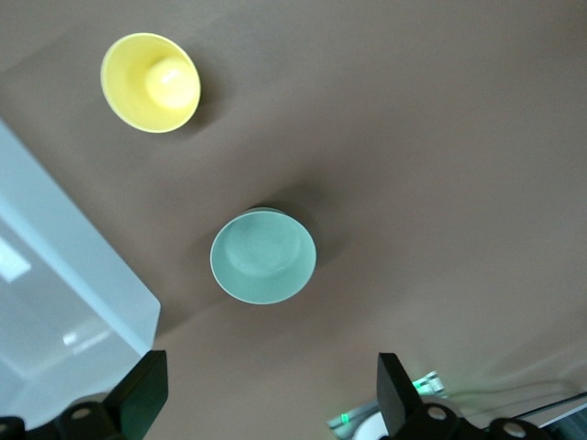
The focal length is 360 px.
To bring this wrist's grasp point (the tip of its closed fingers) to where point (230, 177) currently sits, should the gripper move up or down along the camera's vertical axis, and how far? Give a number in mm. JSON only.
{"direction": "up", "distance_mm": 116}

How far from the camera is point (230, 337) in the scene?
499 millimetres

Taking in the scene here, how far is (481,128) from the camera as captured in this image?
0.42 meters

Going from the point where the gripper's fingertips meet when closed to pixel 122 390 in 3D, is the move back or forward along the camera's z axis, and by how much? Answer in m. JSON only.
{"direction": "back", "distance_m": 0.048}

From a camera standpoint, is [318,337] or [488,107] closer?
[488,107]

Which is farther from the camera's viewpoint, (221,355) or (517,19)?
(221,355)

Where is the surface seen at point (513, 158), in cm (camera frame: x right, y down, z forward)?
(27.3, -8.3, 44.4)

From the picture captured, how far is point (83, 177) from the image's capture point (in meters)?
0.39

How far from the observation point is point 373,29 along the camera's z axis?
0.37 meters

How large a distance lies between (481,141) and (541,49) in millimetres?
114

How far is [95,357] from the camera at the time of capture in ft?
1.45

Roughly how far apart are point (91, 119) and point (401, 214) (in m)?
0.37

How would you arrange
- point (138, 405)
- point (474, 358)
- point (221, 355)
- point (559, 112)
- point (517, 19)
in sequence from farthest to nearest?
1. point (474, 358)
2. point (221, 355)
3. point (559, 112)
4. point (517, 19)
5. point (138, 405)

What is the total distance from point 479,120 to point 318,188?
0.21 meters

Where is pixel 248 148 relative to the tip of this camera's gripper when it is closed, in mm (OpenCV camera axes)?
(-44, -148, 236)

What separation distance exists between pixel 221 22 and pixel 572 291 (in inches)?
24.28

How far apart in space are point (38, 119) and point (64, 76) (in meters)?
0.05

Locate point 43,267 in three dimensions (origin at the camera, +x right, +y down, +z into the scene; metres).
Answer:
(-0.303, 0.052, 0.422)

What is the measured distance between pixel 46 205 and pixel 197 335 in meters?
0.25

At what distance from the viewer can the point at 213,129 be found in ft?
1.27

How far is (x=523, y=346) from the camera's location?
57.6 centimetres

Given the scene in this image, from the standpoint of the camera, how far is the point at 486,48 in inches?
15.33

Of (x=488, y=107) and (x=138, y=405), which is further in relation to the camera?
(x=488, y=107)

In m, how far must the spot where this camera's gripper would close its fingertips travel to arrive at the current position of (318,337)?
0.37

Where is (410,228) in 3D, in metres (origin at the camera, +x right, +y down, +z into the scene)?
(0.149, 0.006, 0.465)

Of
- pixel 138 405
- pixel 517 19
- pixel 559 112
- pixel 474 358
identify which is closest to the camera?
pixel 138 405

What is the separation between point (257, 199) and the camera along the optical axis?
1.396 ft
